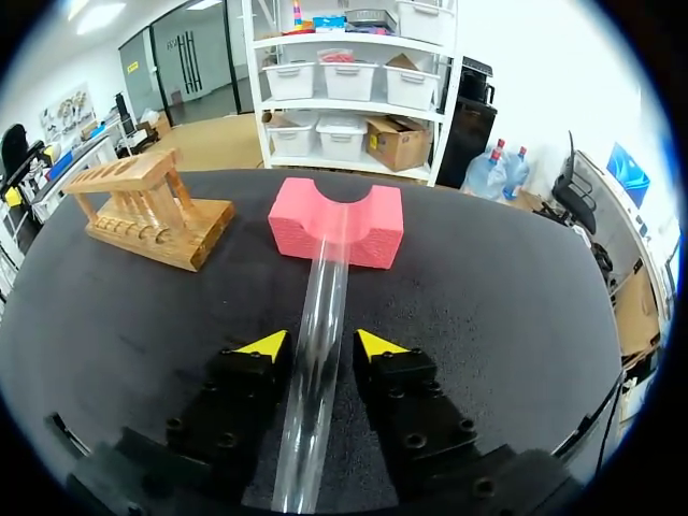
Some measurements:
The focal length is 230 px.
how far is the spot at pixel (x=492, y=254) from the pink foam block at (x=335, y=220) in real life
141mm
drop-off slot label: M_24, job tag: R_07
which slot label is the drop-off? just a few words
Slot M_24
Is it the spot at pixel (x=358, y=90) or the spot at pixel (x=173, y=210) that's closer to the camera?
The spot at pixel (x=173, y=210)
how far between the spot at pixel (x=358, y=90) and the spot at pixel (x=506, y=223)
1163mm
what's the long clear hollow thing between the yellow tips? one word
Tube
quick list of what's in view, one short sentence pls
A clear tube, a pink block with a curved notch, a wooden rack, a dark table, and white shelves with bins and a cardboard box behind.
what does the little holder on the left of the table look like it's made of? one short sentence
It looks like it's made of wood.
